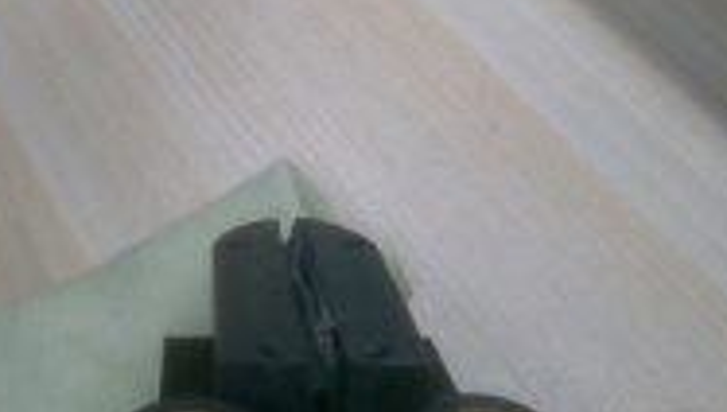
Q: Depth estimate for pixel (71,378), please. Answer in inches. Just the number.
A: 4.2
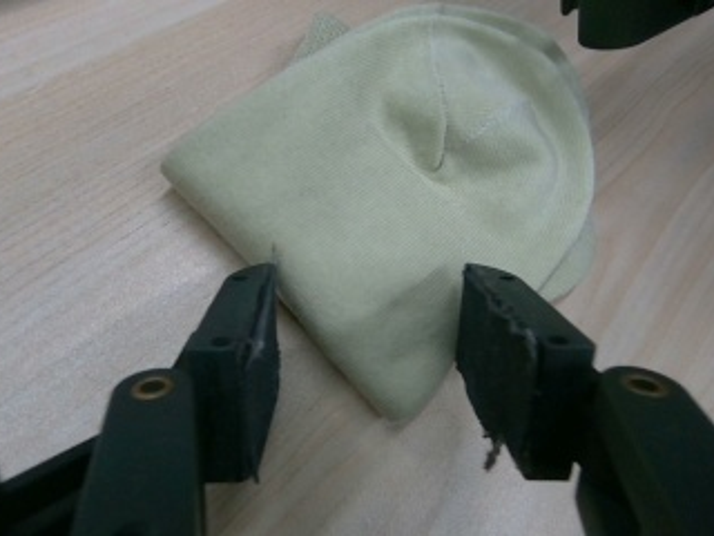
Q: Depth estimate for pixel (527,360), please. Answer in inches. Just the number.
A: 2.8
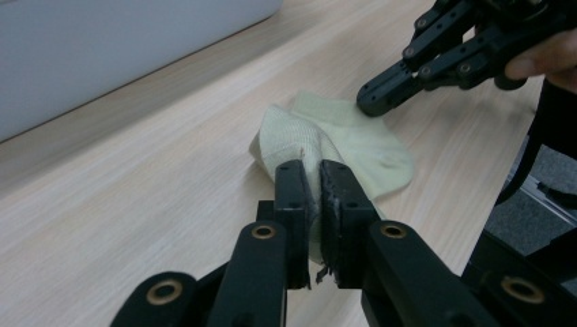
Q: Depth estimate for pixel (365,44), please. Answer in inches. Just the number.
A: 11.2
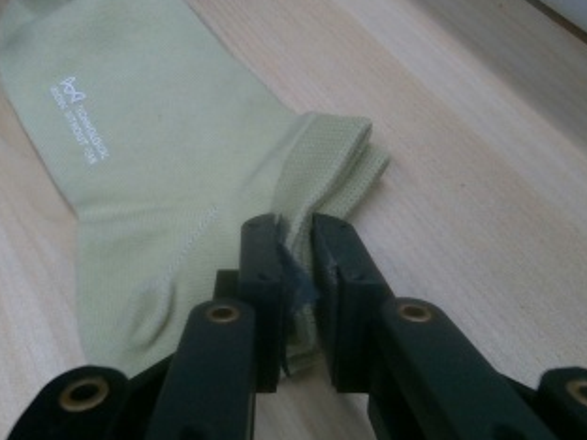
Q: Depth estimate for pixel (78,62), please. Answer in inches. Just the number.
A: 6.3
